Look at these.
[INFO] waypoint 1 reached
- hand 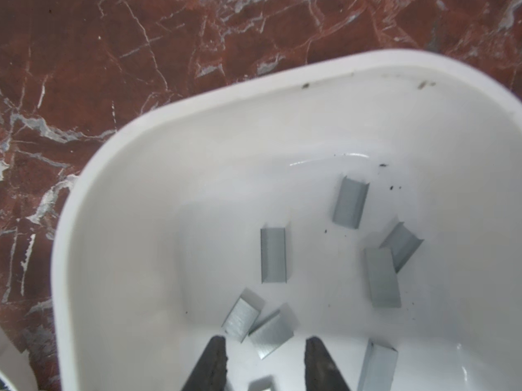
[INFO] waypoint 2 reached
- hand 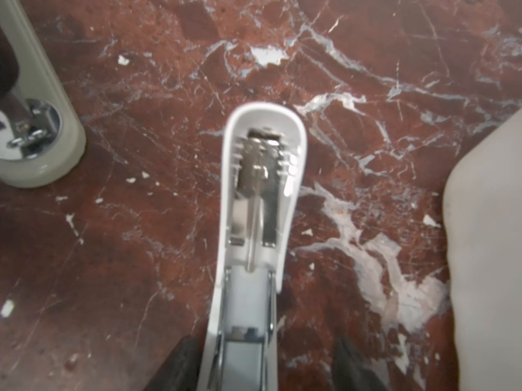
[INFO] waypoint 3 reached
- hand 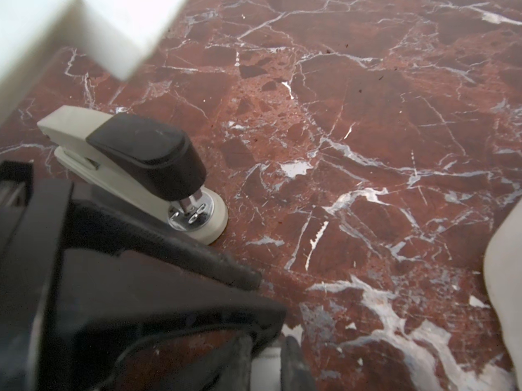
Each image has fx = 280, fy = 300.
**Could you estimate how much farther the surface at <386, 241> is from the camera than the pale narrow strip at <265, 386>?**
In this image, the surface at <386, 241> is behind the pale narrow strip at <265, 386> by roughly 6.9 centimeters.

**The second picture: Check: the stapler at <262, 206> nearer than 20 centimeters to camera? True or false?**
True.

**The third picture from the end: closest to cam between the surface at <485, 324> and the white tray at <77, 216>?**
Checking the surface at <485, 324> against the white tray at <77, 216>, the one with less depth is the white tray at <77, 216>.

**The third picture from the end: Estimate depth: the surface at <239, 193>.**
Along the camera's viewing axis, the surface at <239, 193> is 15.2 centimeters out.

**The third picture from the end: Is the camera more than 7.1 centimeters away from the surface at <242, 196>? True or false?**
True.

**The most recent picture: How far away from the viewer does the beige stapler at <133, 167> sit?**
From the lens, the beige stapler at <133, 167> is about 13.1 centimeters away.

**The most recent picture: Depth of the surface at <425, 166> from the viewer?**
The distance between the lens and the surface at <425, 166> is 18.4 centimeters.

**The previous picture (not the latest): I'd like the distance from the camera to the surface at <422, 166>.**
The camera depth at the surface at <422, 166> is 14.5 centimeters.

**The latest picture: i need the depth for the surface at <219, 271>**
Relative to the camera, the surface at <219, 271> sits at a depth of 11.5 centimeters.

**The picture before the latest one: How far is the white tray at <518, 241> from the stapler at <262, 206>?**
Going straight from the white tray at <518, 241> to the stapler at <262, 206> covers 8.0 centimeters.

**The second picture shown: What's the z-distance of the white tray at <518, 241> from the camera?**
The distance between the lens and the white tray at <518, 241> is 8.5 centimeters.

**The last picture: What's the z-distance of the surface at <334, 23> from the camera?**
The camera depth at the surface at <334, 23> is 32.0 centimeters.

